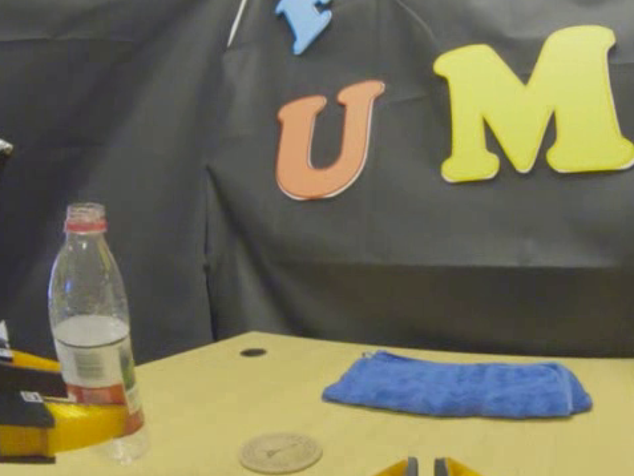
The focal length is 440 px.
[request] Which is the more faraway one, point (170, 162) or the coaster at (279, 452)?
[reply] point (170, 162)
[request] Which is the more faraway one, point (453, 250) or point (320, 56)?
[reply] point (320, 56)
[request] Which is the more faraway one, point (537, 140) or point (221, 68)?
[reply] point (221, 68)
